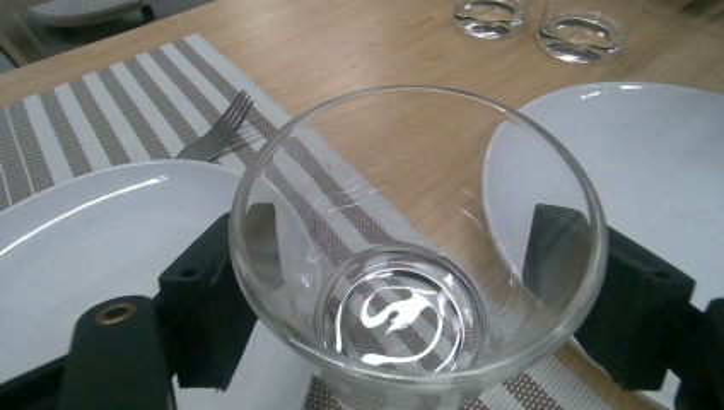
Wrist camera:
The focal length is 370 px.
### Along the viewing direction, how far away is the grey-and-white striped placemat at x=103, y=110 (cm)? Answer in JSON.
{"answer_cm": 28.2}

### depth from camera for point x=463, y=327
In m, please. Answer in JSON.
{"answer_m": 0.123}

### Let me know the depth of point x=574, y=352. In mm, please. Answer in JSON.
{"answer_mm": 159}

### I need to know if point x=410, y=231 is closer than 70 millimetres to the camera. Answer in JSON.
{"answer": false}

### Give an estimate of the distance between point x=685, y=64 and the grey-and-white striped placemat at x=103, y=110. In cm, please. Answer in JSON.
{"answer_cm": 45.2}

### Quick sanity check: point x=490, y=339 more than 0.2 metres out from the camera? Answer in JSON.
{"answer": false}

